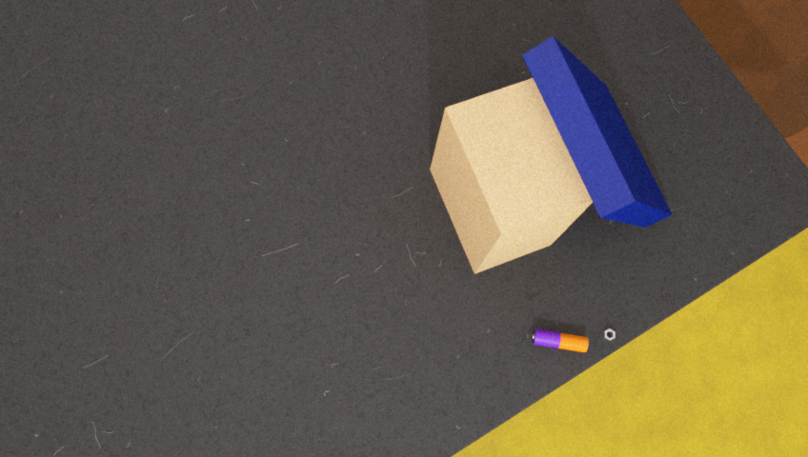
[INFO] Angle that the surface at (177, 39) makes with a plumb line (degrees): 90
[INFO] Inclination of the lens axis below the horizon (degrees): 74
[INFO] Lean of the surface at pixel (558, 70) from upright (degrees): 56
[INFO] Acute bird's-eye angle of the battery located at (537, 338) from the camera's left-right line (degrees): 9
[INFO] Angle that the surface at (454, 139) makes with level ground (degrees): 89
